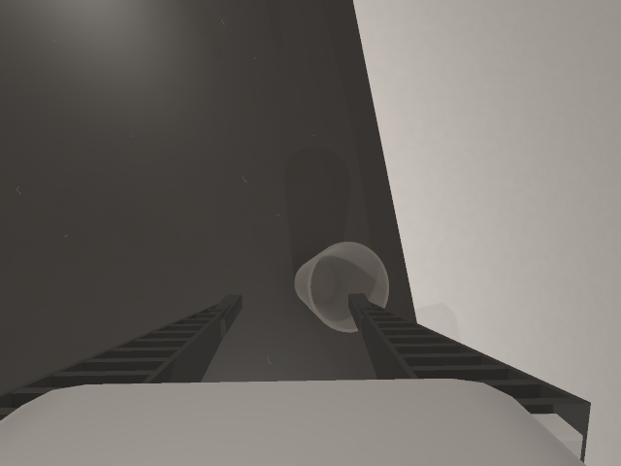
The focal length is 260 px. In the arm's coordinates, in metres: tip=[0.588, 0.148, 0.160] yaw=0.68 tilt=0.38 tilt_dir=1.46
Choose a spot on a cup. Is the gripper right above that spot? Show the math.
Cup: pixel (341, 281)
Where the gripper would land: (257, 286)
Gap right in the picture ≈ 0.112 m
Gap up in the picture ≈ 0.005 m
Picture right, in the arm's axes = (cos(yaw), sin(yaw)) = (cos(0.68), sin(0.68)) = (0.778, 0.629)
Picture up, in the arm's axes = (-sin(yaw), cos(yaw)) = (-0.629, 0.778)
Move = gap right * picture right + gap up * picture up = 0.112 * (0.778, 0.629) + 0.005 * (-0.629, 0.778) = (0.084, 0.074) m
Target = tip + move = (0.588, 0.148) + (0.084, 0.074) = (0.672, 0.222) m
Length of the move = sqrt(0.084^2 + 0.074^2) = 0.112 m
Lined up (within 0.02 m)? 0.112 >= 0.02, so no
